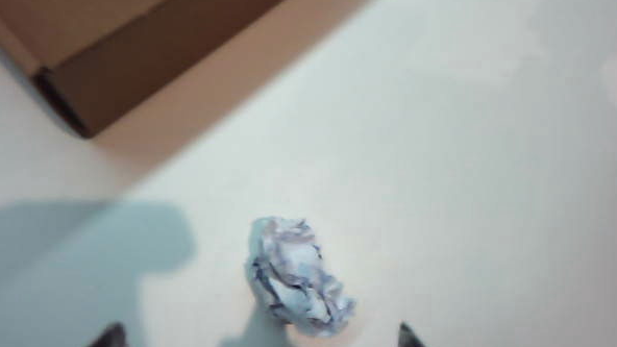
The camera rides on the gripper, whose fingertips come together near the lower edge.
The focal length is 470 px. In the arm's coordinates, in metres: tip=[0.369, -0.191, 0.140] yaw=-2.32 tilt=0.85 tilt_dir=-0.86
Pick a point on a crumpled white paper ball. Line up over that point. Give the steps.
Crumpled white paper ball: pixel (298, 274)
Going straight down, the gripper lands at: (249, 329)
Gap right in the image ~ 0.016 m
Gap up in the image ~ 0.021 m
Image right, in the arm's axes = (cos(yaw), sin(yaw)) = (cos(-2.32), sin(-2.32)) = (-0.681, -0.732)
Image up, in the arm's axes = (-sin(yaw), cos(yaw)) = (0.732, -0.681)
Move = gap right * image right + gap up * image up = 0.016 * (-0.681, -0.732) + 0.021 * (0.732, -0.681) = (0.004, -0.026) m
New position = tip + move = (0.369, -0.191) + (0.004, -0.026) = (0.373, -0.217) m
Length of the move = sqrt(0.004**2 + (-0.026)**2) = 0.026 m
Lined up to begin with (within 0.02 m)? 0.026 >= 0.02, so no
